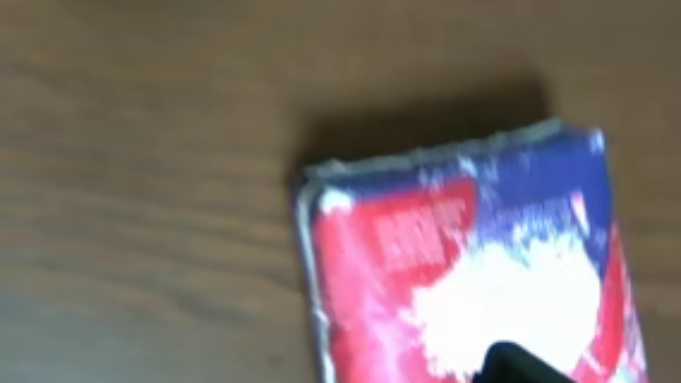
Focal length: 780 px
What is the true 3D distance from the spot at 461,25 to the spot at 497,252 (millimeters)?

121 millimeters.

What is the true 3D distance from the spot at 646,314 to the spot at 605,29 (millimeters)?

144 millimeters.

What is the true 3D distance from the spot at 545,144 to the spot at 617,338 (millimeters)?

83 millimeters.

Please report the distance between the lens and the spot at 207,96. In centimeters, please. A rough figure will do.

34 centimeters.

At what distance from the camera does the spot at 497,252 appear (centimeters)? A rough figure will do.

32 centimeters.

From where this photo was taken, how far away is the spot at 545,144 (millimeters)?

347 millimeters.

